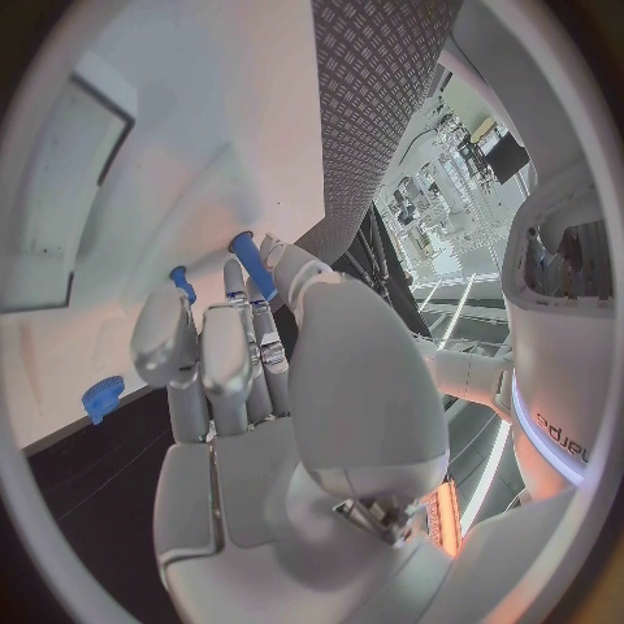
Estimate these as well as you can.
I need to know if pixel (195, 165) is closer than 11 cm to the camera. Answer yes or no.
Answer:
Yes.
